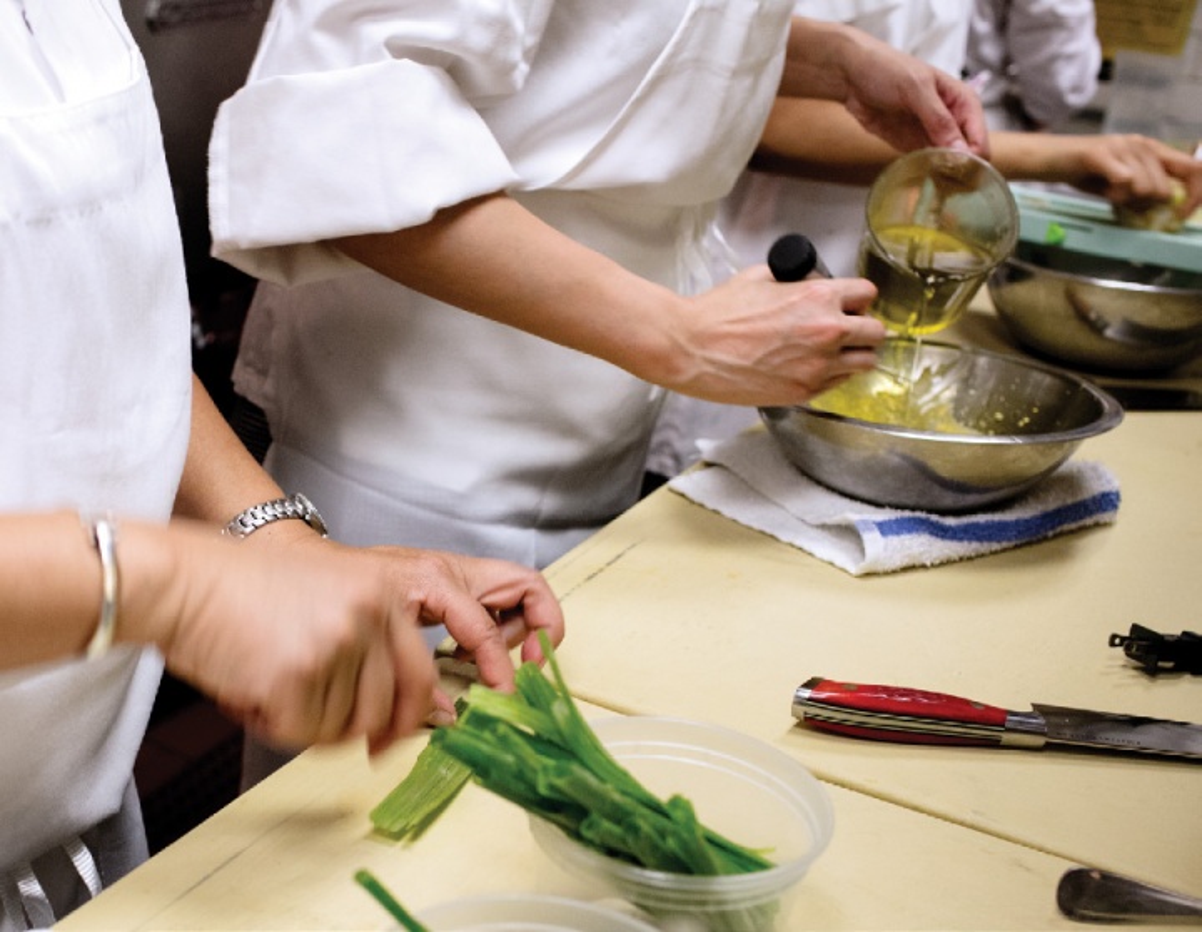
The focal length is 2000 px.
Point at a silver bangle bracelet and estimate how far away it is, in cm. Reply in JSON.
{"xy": [107, 583], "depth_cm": 97.4}
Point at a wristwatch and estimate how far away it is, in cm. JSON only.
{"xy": [276, 515], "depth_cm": 129.9}
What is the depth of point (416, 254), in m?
1.424
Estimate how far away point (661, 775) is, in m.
1.143
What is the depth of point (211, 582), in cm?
98.7
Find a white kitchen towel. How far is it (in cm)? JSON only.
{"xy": [877, 528], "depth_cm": 143.2}
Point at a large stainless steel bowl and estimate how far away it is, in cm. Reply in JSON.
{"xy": [950, 461], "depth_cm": 143.7}
